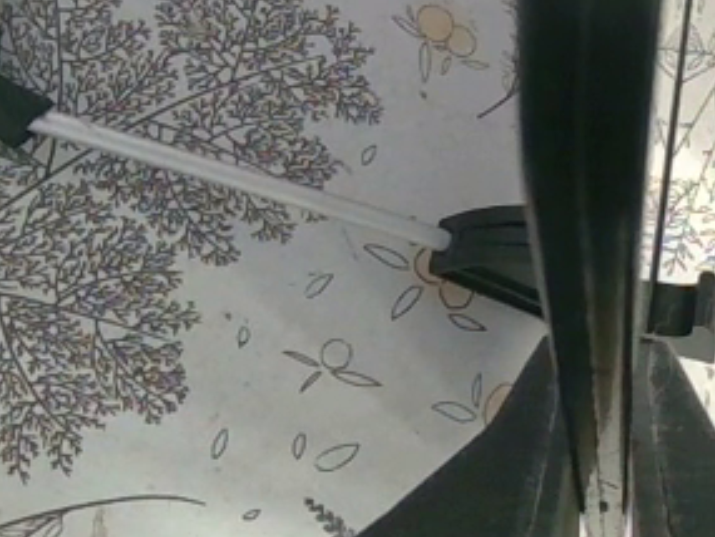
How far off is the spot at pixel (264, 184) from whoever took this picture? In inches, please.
About 9.3in from the camera.

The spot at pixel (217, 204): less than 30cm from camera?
Yes

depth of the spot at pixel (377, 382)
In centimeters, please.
23.4cm.

